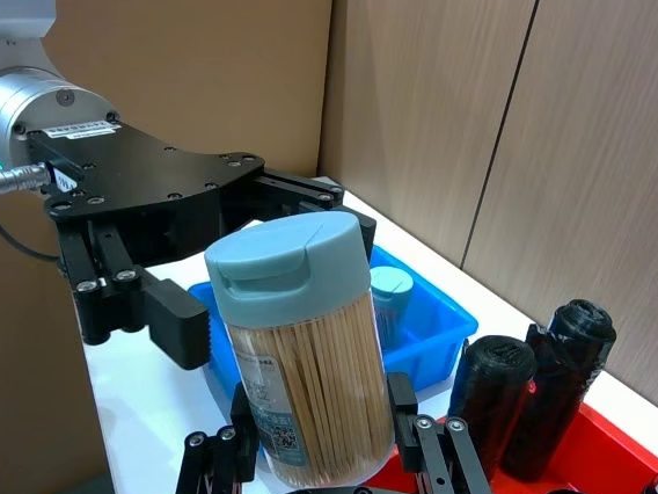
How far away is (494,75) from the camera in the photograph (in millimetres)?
560

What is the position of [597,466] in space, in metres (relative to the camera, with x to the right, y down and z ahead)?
(0.209, 0.171, 0.358)

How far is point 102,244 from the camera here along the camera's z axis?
5.55 inches

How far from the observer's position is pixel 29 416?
807mm

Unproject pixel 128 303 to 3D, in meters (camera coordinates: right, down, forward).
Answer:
(-0.059, 0.016, 0.130)

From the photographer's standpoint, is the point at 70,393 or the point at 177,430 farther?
the point at 70,393

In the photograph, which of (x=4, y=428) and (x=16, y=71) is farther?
(x=4, y=428)

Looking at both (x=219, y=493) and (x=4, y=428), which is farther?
(x=4, y=428)

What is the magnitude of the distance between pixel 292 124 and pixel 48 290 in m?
0.505

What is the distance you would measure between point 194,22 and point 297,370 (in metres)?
0.694

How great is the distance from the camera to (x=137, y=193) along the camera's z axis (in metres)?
0.161

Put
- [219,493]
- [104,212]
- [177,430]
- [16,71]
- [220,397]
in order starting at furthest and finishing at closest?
[220,397], [177,430], [16,71], [104,212], [219,493]

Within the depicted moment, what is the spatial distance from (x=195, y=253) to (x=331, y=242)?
79 millimetres

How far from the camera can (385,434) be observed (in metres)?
0.142

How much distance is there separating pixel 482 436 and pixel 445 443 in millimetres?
159

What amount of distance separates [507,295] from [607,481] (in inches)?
11.08

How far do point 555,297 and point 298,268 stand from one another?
0.518 meters

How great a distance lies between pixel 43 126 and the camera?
0.669 ft

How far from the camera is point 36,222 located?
0.665m

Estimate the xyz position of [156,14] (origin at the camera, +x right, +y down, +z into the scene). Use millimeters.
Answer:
(-248, -335, 647)

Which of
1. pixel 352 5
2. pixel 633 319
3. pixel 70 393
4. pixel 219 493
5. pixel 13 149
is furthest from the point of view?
pixel 70 393

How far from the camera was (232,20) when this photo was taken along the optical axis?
2.315 feet

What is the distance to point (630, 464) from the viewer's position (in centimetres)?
33.5
